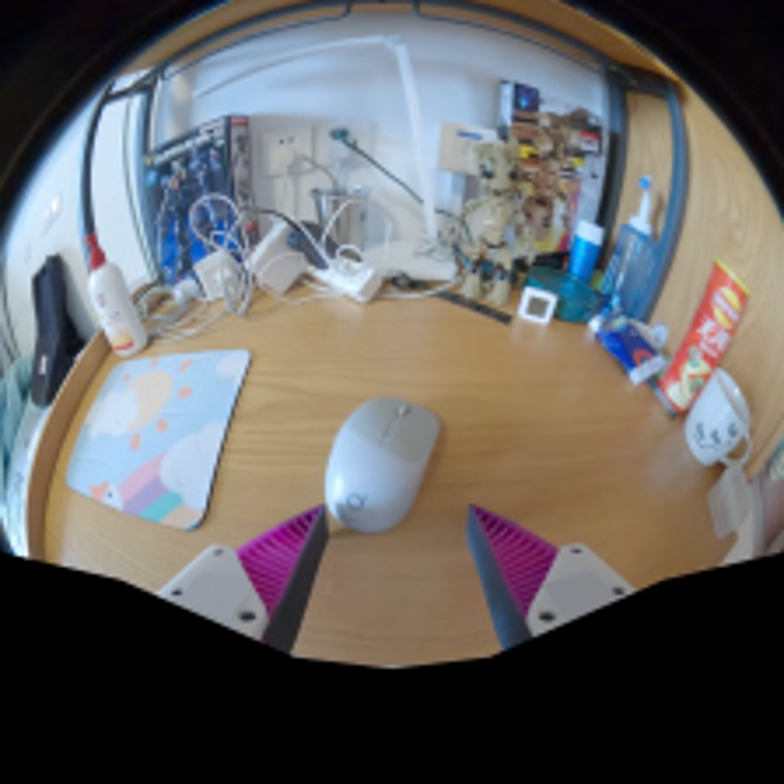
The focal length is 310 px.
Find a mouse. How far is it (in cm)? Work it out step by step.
Pixel: (379, 460)
Opposite edges: (335, 450), (421, 478)
Size in the image = √((421 - 335)² + (478 - 450)²) = 90 px
Actual size ≈ 6.1 cm
Distance = focal length × actual size / size in the image = 310 × 6.1 / 90 = 21.0 cm
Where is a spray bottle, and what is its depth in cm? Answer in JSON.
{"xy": [628, 278], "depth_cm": 35.1}
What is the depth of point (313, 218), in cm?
46.2
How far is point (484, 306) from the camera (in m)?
0.387
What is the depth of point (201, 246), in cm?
40.1
